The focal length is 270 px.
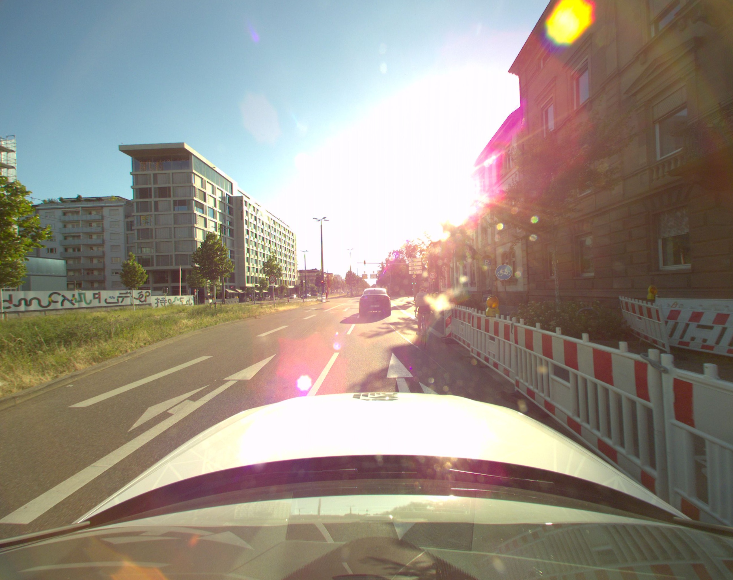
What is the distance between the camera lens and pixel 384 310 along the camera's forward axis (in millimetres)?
17143

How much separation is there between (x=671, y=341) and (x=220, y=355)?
1045 centimetres

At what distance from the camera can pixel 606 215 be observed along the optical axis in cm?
1111

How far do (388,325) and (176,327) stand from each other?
876cm

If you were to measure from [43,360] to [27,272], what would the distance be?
22.5 metres

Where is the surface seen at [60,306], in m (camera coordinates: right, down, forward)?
(-35.84, 2.01, 31.59)

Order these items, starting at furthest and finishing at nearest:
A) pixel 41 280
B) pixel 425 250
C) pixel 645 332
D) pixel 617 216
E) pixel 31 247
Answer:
pixel 41 280 > pixel 425 250 > pixel 617 216 > pixel 31 247 > pixel 645 332

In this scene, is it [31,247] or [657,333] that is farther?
[31,247]

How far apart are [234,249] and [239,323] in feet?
245

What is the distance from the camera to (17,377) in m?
4.78

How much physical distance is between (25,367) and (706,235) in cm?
1653

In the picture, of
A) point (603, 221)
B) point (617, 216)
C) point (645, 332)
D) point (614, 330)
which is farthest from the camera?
point (603, 221)

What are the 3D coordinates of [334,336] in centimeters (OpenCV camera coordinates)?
(-124, 162, 929)

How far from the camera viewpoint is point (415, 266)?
38.5 metres

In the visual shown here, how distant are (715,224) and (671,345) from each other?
428 centimetres

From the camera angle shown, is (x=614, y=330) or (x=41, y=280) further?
(x=41, y=280)

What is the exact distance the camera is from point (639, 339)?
6707 millimetres

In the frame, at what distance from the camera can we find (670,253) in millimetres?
10291

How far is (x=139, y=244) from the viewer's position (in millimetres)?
62371

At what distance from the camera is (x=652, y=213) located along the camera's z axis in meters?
9.31

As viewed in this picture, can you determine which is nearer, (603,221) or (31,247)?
(31,247)

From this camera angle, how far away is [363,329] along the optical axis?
35.8 feet

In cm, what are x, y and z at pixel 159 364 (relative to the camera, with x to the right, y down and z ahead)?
(-462, 164, 597)
